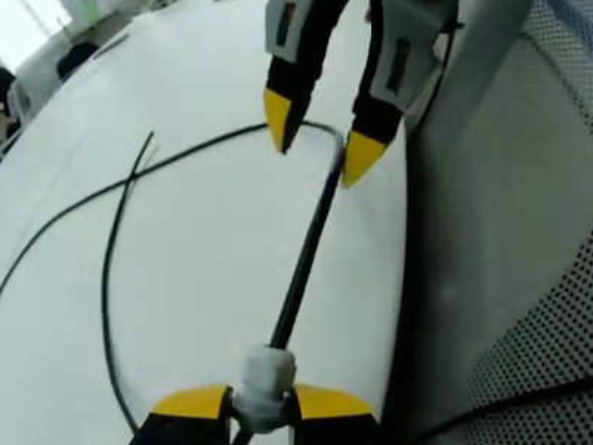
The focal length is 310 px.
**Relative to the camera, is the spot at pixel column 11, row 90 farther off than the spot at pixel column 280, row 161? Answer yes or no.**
yes

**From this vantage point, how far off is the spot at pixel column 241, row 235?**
0.273 m

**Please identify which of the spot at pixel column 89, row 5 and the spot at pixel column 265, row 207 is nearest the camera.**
the spot at pixel column 265, row 207

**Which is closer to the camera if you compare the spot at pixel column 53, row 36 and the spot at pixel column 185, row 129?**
the spot at pixel column 185, row 129

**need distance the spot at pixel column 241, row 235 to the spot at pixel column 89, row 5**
2.835 m

